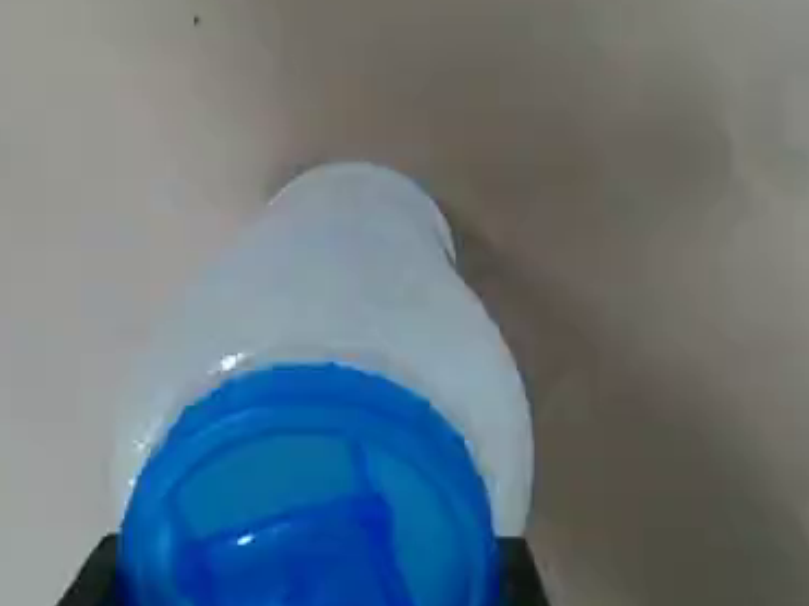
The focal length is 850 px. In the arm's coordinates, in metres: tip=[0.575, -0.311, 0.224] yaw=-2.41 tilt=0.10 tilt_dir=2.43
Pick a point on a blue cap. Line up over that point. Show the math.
Blue cap: at (304, 559)
Where the gripper would land: (318, 569)
Offset right in the picture ~ 0.000 m
Offset up in the picture ~ 0.018 m
Picture right, in the arm's axes = (cos(yaw), sin(yaw)) = (cos(-2.41), sin(-2.41)) = (-0.744, -0.668)
Picture up, in the arm's axes = (-sin(yaw), cos(yaw)) = (0.668, -0.744)
Move = offset right * picture right + offset up * picture up = 0.000 * (-0.744, -0.668) + 0.018 * (0.668, -0.744) = (0.012, -0.013) m
Target = tip + move = (0.575, -0.311) + (0.012, -0.013) = (0.587, -0.324) m
Length of the move = sqrt(0.012**2 + (-0.013)**2) = 0.018 m
Lined up before the move (within 0.02 m)? 0.018 < 0.02, so yes
